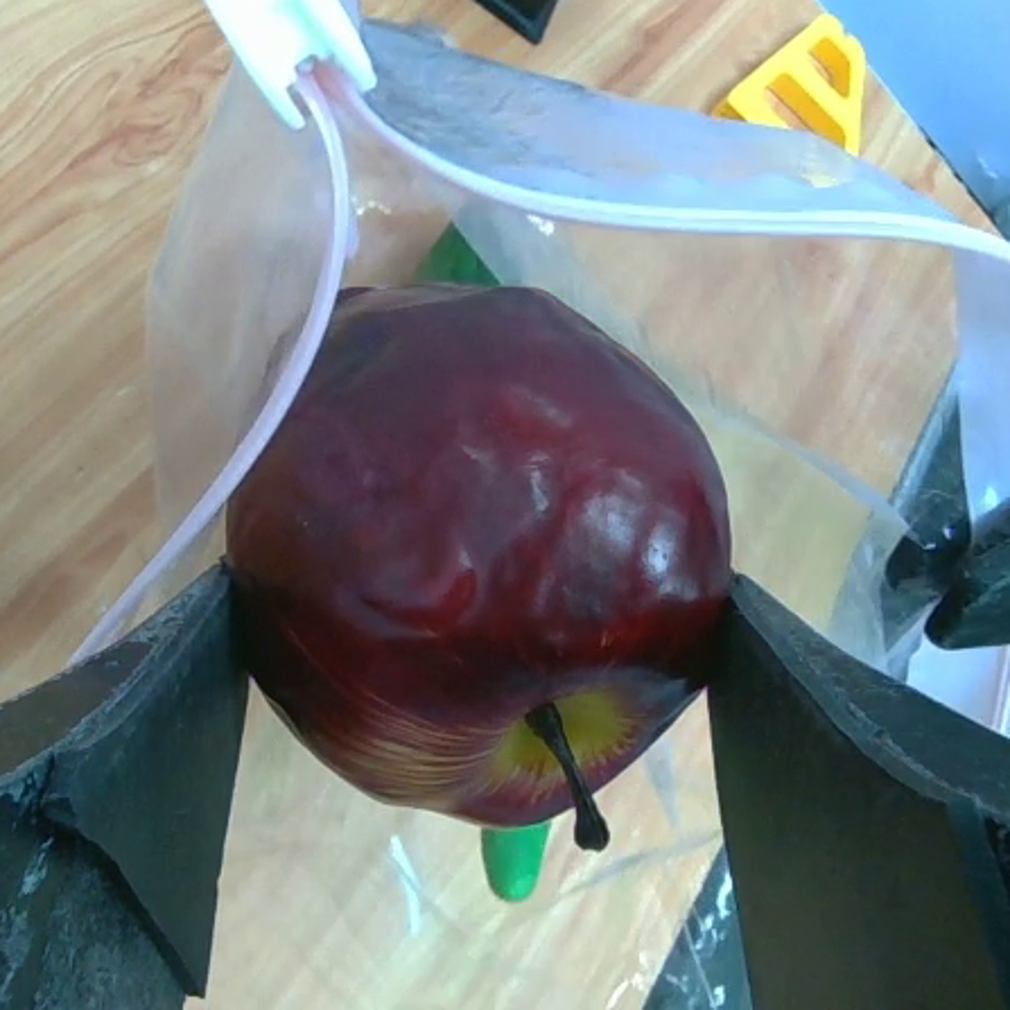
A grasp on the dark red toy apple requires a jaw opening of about 0.063 metres.
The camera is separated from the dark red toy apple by 0.111 metres.
